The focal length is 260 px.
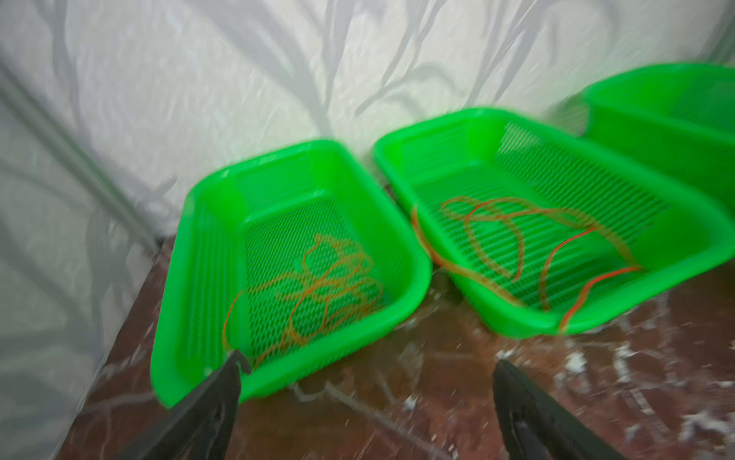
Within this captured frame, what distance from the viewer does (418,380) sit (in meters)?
0.27

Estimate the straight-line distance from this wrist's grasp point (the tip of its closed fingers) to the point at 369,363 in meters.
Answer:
0.22

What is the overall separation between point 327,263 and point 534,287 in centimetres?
28.0

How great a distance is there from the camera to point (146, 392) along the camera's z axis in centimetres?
30.1

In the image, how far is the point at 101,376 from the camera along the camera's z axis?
1.055 ft

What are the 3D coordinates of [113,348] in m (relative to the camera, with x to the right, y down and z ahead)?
(-0.340, 0.150, 0.346)

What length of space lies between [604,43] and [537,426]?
69.7cm

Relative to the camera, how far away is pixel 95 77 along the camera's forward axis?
36.5 cm

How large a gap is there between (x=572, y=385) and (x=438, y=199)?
291mm

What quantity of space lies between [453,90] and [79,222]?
66.4 cm

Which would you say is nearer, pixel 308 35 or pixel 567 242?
pixel 567 242

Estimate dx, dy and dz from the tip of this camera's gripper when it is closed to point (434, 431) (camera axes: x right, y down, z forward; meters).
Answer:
(0.064, 0.126, 0.147)

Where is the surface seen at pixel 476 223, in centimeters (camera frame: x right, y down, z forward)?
(17.5, -0.8, 40.8)

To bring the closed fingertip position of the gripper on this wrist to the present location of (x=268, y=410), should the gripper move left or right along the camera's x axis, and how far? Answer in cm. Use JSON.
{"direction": "left", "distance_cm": 10.2}

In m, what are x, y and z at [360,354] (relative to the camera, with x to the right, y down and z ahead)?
(-0.007, 0.136, 0.299)

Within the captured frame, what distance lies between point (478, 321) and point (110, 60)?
58.7 centimetres

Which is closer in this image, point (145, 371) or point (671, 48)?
point (145, 371)

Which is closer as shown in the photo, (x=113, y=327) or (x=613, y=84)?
(x=113, y=327)

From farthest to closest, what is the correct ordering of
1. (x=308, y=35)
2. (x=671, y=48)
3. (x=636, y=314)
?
(x=671, y=48), (x=308, y=35), (x=636, y=314)

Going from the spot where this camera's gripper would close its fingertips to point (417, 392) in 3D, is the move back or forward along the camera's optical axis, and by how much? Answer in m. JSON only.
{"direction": "forward", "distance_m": 0.170}

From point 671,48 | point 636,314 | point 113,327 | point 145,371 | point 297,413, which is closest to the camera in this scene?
point 297,413

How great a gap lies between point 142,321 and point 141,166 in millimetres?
247

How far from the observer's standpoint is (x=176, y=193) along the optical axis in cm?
48.9

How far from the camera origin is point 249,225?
0.48 metres

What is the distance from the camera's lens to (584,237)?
0.36 meters

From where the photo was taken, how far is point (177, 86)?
0.39 metres

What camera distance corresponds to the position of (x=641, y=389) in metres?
0.24
